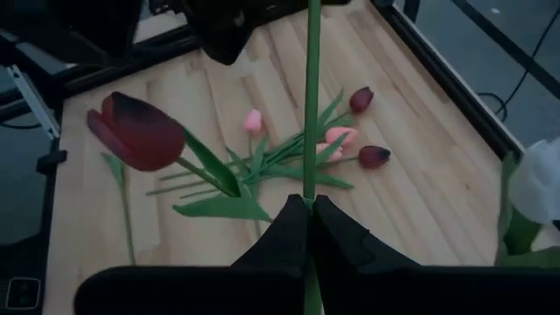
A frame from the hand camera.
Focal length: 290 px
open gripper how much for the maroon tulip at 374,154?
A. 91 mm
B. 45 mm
B. 45 mm
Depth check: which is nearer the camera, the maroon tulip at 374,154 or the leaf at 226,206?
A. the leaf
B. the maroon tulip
A. the leaf
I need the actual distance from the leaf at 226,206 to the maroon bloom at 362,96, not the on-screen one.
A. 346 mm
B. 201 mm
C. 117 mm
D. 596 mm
A. 346 mm
